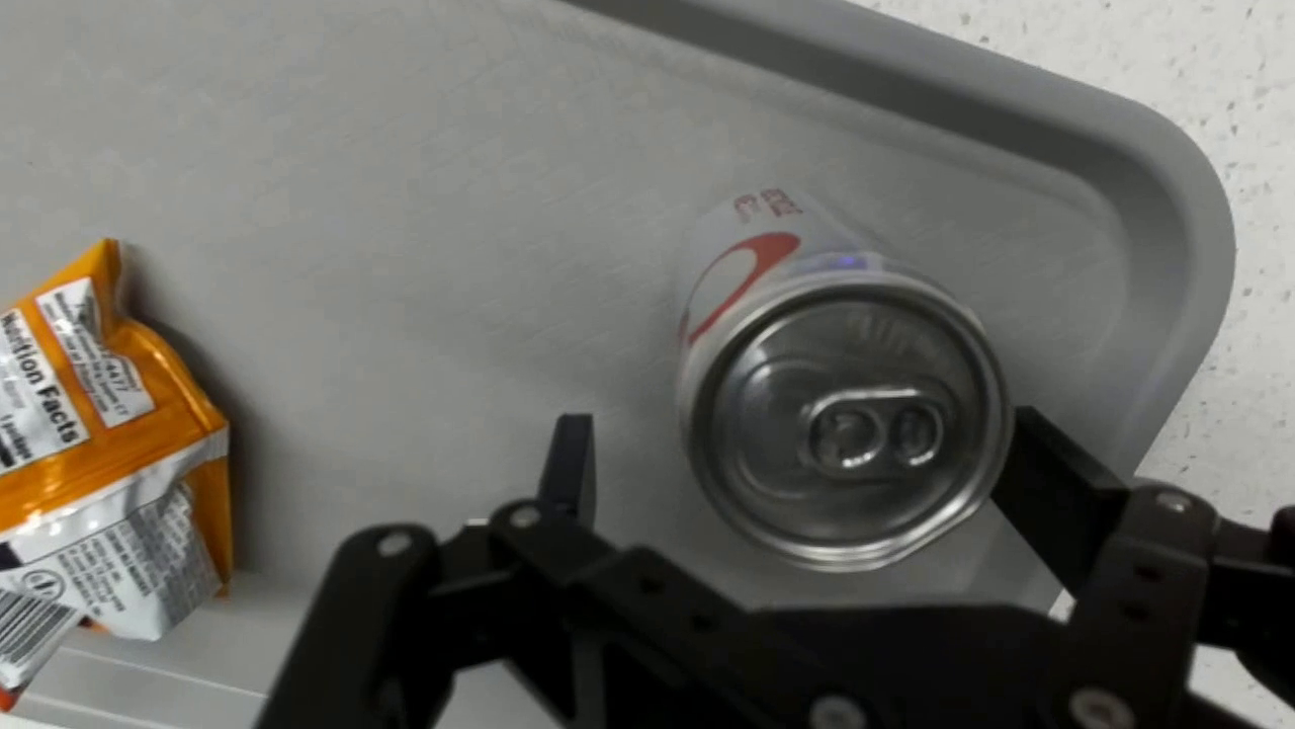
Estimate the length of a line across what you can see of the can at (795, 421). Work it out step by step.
Physical span ~ 5.3 cm
Endpoints: (723, 515), (913, 268)
Apparent span = sqrt((913 - 723)**2 + (515 - 268)**2) = 312 px
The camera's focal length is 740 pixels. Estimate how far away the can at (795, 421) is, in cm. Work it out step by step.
Depth = focal length * physical span / apparent span = 740 * 5.3 / 312 = 12.6 cm
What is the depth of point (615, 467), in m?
0.245
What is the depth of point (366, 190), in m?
0.214
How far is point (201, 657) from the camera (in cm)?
27.6
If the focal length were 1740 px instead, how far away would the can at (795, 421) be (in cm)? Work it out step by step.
Depth = focal length * physical span / apparent span = 1740 * 5.3 / 312 = 29.6 cm
